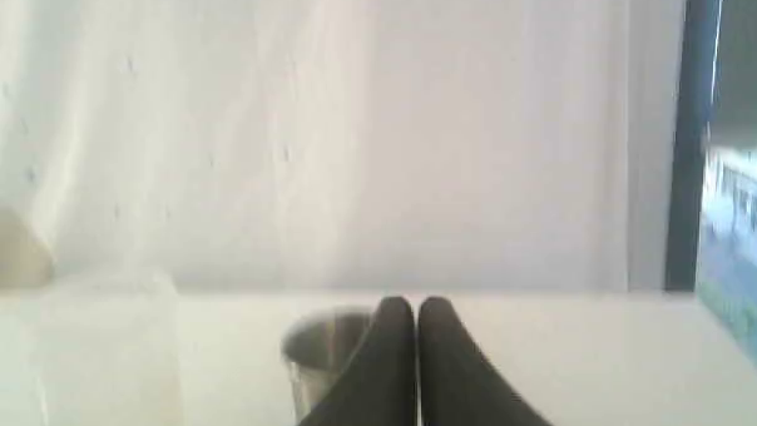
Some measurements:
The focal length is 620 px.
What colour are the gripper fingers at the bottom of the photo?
black
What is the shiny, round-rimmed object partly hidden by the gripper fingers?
a metal cup
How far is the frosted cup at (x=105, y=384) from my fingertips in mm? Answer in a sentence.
The frosted cup at (x=105, y=384) sits 369 mm from the gripper's fingertips.
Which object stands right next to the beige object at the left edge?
a frosted, see-through container
